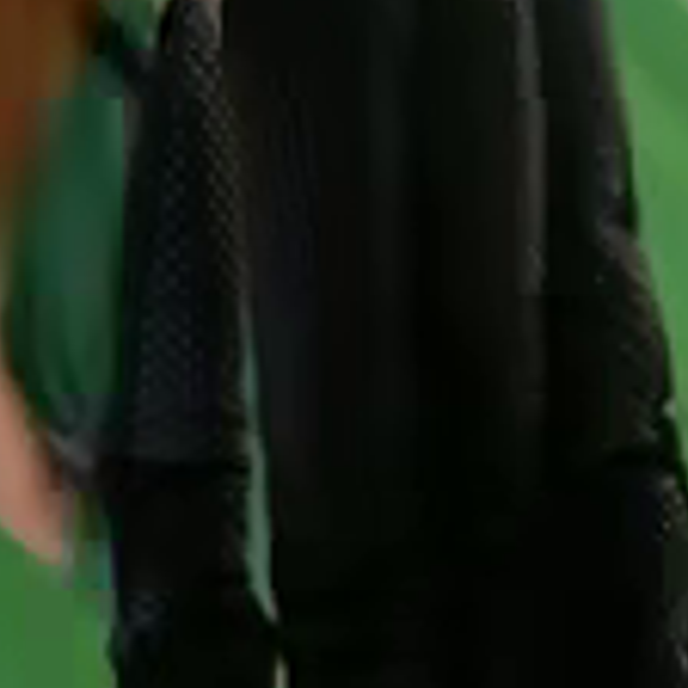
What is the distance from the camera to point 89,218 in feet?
2.472

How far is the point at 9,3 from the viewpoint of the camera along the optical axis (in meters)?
0.352

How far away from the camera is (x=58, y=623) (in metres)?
1.279

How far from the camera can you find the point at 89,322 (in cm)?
76.6

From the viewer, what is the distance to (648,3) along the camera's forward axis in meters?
1.374

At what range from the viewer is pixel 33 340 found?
2.542 feet

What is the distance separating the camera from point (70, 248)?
0.757 m

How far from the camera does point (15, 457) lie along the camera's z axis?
795 millimetres

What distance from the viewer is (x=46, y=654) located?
1.273 m
